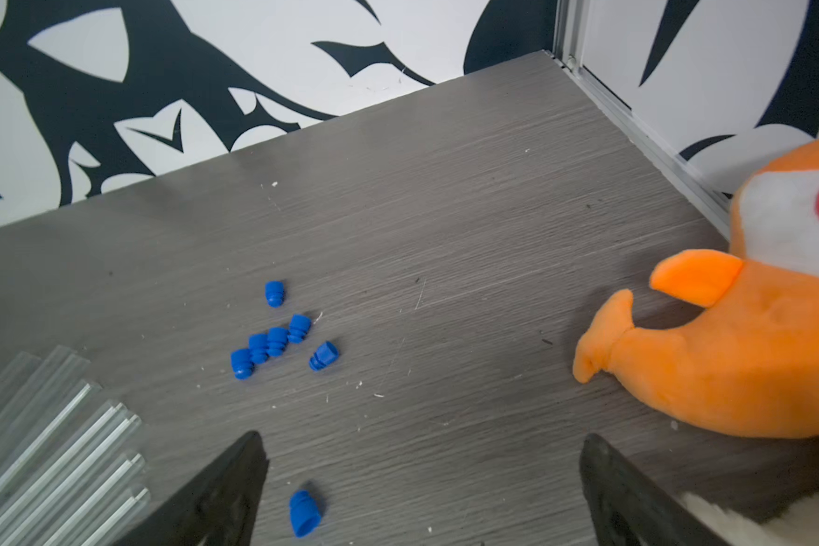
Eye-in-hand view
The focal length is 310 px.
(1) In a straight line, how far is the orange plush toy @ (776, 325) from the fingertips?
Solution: 17.0 centimetres
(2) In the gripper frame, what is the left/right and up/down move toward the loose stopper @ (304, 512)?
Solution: 8.0 centimetres left, then 12.5 centimetres down
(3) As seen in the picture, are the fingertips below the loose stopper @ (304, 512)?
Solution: no
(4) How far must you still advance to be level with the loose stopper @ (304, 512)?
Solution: 4.7 centimetres
